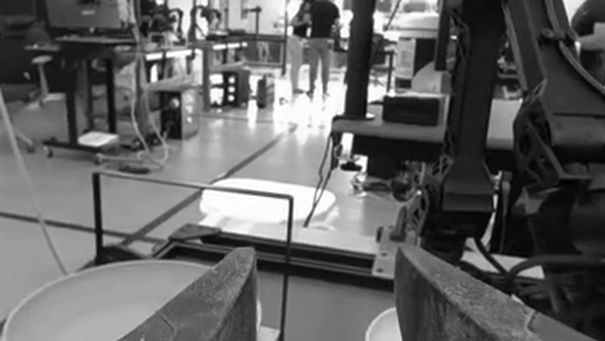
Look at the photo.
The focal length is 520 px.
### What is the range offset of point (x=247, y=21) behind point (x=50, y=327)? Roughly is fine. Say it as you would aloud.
Five thousand twenty-six millimetres.

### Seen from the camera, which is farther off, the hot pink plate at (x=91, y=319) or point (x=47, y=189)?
Point (x=47, y=189).

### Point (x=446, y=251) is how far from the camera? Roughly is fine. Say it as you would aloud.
Six hundred seventy-three millimetres.

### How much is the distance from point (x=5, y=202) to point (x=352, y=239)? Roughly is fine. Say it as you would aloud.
Three thousand fifty-two millimetres.

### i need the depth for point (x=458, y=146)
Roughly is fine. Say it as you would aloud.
Six hundred thirty-four millimetres.

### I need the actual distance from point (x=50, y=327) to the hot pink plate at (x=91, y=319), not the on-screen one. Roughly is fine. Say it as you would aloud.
Thirty-six millimetres.

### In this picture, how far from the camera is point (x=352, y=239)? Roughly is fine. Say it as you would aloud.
Eight hundred millimetres.

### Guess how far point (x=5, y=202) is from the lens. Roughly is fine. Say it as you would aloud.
Three thousand one hundred sixty-one millimetres.

